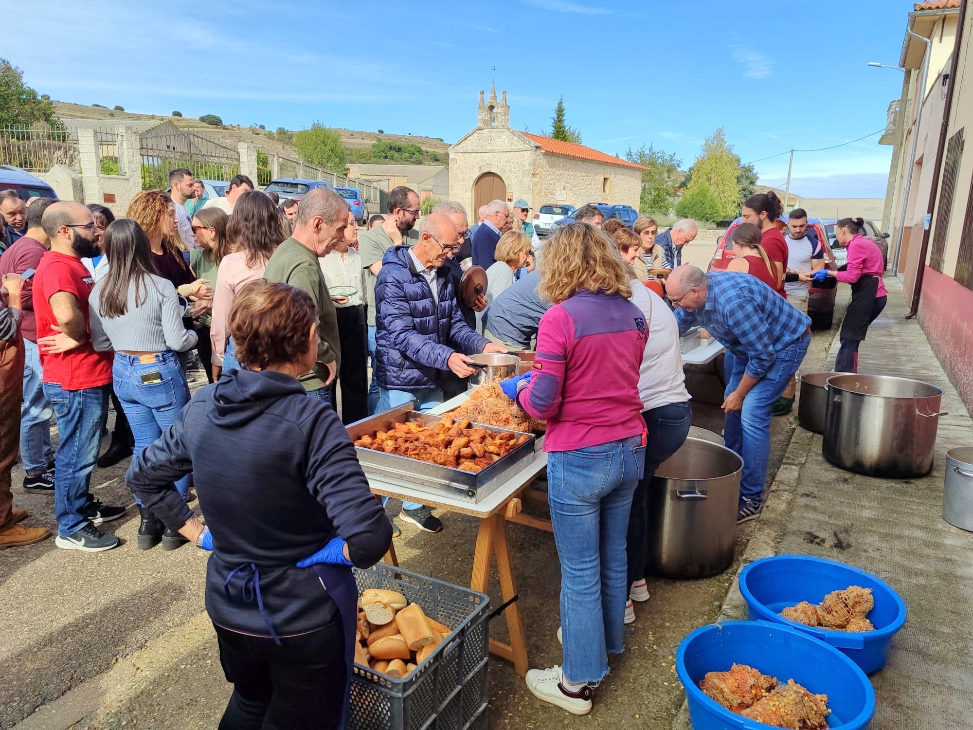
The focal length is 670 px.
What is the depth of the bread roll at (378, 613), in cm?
242.4
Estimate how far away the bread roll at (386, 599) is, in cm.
255.7
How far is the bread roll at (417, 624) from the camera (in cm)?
234.4
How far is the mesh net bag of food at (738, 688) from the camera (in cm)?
235.0
